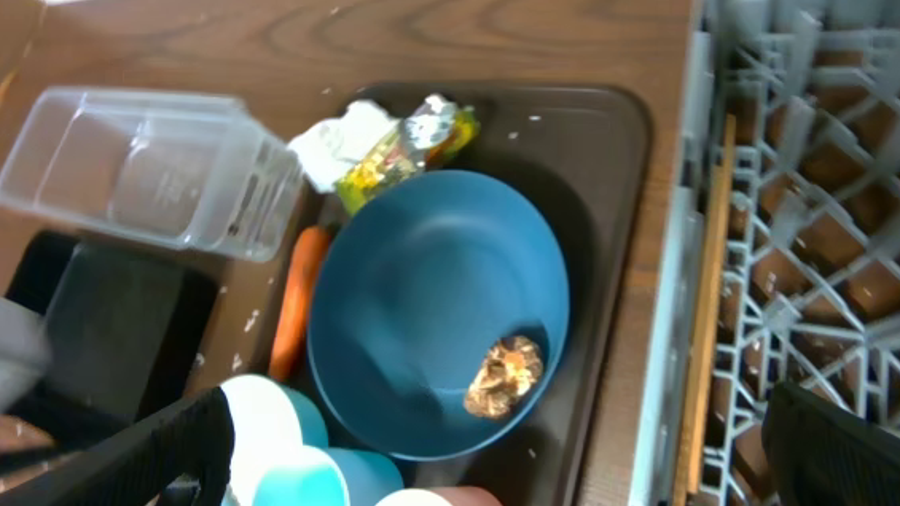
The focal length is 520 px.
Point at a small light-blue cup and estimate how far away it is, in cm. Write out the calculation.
Location: (324, 486)
Edges: (257, 487), (402, 487)
Apparent size = 402 - 257 = 145 px
Actual size ≈ 9.3 cm
Depth = focal length * actual size / apparent size = 520 * 9.3 / 145 = 33.4 cm
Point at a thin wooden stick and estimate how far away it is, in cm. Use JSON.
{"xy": [709, 282], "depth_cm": 32.2}
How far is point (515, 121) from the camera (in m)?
0.435
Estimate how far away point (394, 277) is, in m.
0.423
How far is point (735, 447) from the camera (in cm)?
30.9
